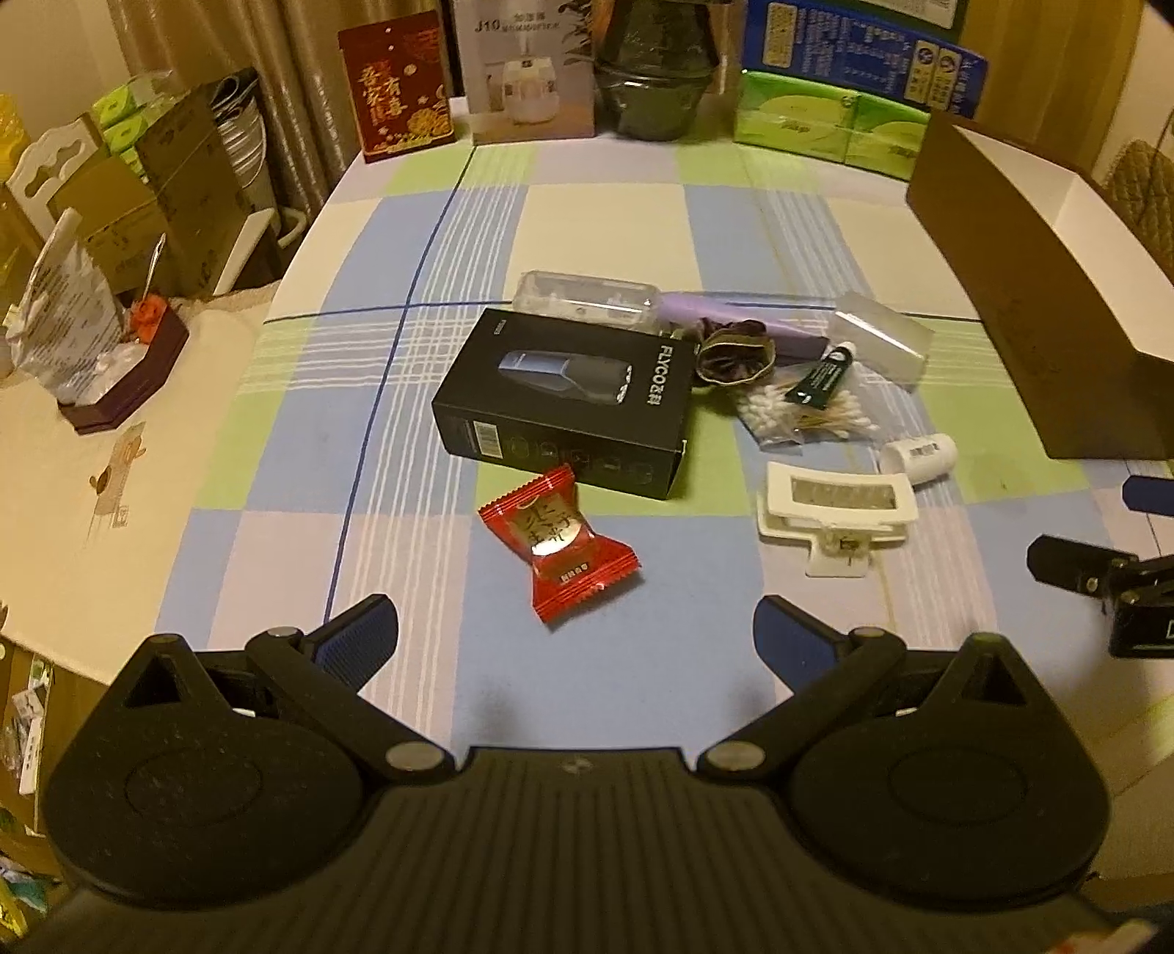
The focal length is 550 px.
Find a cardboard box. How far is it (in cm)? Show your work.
Location: (536, 392)
Edges: (449, 371), (686, 423)
Size in pixels = sqrt((686 - 449)^2 + (423 - 371)^2) = 243 px
Actual size: about 12.8 cm
Depth = focal length * actual size / size in pixels = 550 * 12.8 / 243 = 29.0 cm
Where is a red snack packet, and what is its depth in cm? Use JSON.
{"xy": [540, 521], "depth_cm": 25.4}
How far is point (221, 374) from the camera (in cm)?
74.3
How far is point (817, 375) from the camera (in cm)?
30.0
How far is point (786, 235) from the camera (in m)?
0.426
